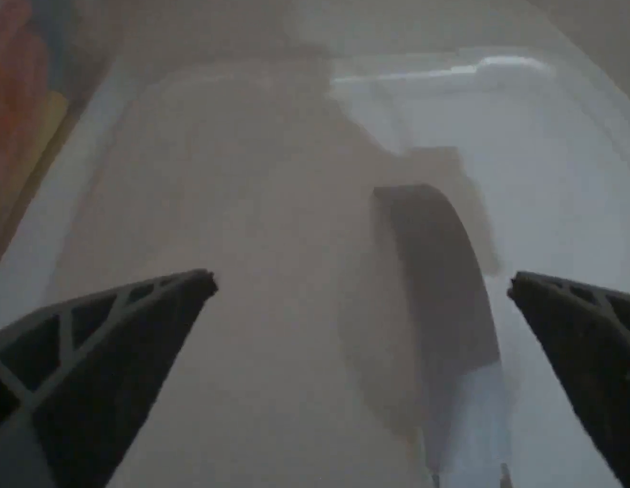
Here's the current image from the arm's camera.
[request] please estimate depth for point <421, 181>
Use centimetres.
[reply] 22.8 centimetres from the camera.
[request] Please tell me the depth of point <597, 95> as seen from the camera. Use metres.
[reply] I'd say 0.266 metres.
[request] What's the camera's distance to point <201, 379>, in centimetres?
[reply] Point <201, 379> sits about 17.2 centimetres away.
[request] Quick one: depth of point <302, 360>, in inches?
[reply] 6.8 inches or so.
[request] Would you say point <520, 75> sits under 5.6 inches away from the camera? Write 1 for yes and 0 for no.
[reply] 0
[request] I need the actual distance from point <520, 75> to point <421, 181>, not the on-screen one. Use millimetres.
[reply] About 130 millimetres apart.
